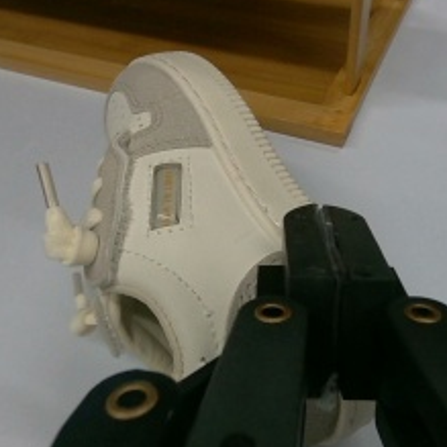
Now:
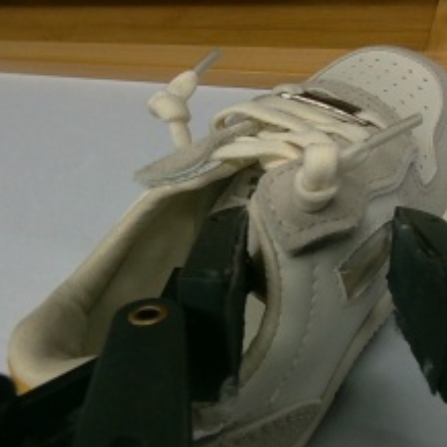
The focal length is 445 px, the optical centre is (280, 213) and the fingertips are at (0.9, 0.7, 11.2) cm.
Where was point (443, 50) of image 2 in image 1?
[333, 106]
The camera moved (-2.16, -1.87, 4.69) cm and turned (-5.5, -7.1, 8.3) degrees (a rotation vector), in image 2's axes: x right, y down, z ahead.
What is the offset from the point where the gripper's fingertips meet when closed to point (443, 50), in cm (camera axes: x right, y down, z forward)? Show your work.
Same point in image 1: (333, 106)
Lens distortion: small
Corrected for the turn = (333, 106) rotated by (5.5, 7.1, -8.3) degrees = (372, 46)
Disparity in x = 372 − 443 = -71 px
Pixels from centre = 372 − 280 = 92 px
Depth = (focal length × move right − pixels from centre × move ahead) ÷ disparity = (445 × (-2.16) − 92 × 4.69) ÷ (-71) = (-961.2 − 431.48) ÷ (-71) = -1392.68 ÷ (-71) = 19.6 cm
Right of the camera = (x − centre x) × depth ÷ focal length = (443 − 280) × 19.6 ÷ 445 = 7.2 cm
Down from the camera = (y − centre y) × depth ÷ focal length = (50 − 213) × 19.6 ÷ 445 = -7.2 cm
Offset = (right, down, depth) − fingertips = (7.2, -7.2, 19.6) − (0.9, 0.7, 11.2) = (6.3, -7.9, 8.4) cm
Is that point where the fingertips would close? no
